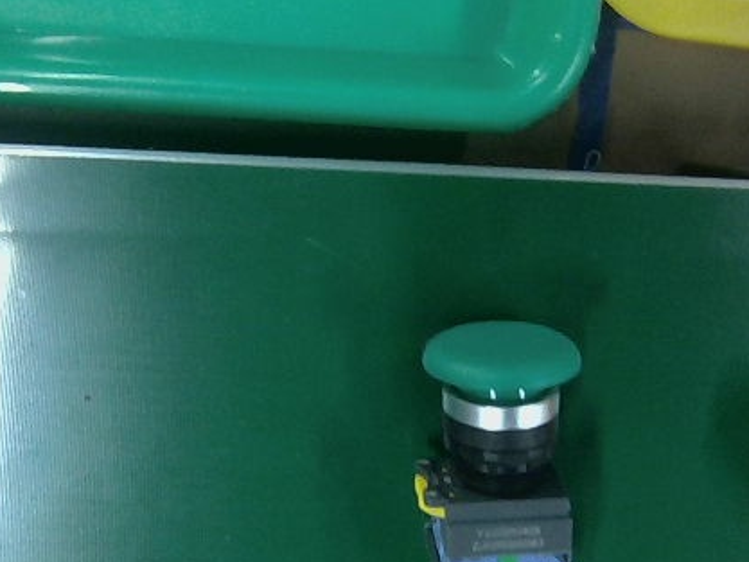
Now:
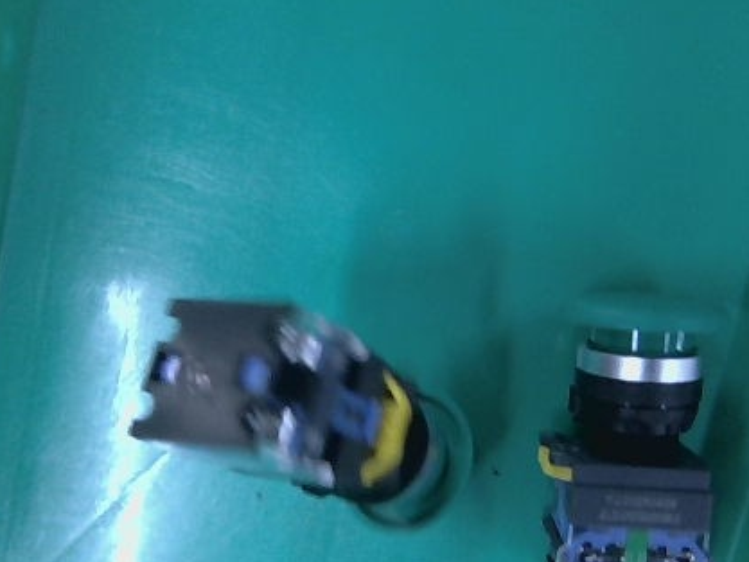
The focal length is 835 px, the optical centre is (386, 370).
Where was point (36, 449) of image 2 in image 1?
out of view
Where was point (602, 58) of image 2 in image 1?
out of view
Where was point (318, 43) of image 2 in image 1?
out of view
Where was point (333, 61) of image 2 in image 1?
out of view
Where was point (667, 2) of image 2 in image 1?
out of view
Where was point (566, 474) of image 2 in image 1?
moved
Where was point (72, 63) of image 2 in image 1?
out of view
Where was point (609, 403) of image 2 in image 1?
moved
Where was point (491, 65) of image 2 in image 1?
out of view
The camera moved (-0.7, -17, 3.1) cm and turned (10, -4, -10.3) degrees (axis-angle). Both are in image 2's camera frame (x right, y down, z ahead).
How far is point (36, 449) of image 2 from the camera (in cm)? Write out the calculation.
Same point in image 1: out of view, so can't triangulate
Depth ≈ 23.1 cm
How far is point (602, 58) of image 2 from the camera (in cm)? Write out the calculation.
Same point in image 1: out of view, so can't triangulate
Depth ≈ 20.9 cm
